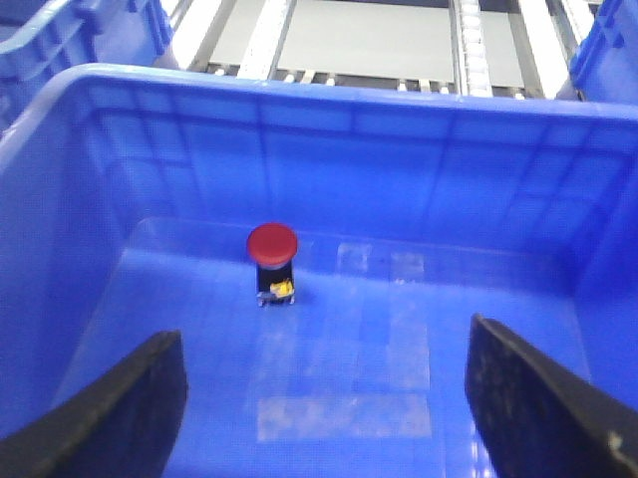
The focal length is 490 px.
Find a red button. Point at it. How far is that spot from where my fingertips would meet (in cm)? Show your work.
Where the fingertips would meet: at (328, 362), depth ≈ 11.7 cm
Red button: at (273, 239), depth ≈ 36.8 cm
Forward = object depth - fingertip depth = 36.8 - 11.7 = 25.1 cm
Right of the fingertips ≈ -3.5 cm
Down from the fingertips ≈ -2.3 cm
Total distance = √(forward² + right² + down²) = √(25.1² + (-3.5)² + (-2.3)²) = 25.4 cm
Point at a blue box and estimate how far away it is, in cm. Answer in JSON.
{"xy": [437, 209], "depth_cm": 41.6}
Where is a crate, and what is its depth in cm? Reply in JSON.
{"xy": [56, 37], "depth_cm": 42.0}
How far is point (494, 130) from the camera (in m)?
0.35
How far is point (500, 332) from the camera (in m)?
0.10
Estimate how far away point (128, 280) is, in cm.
43.1
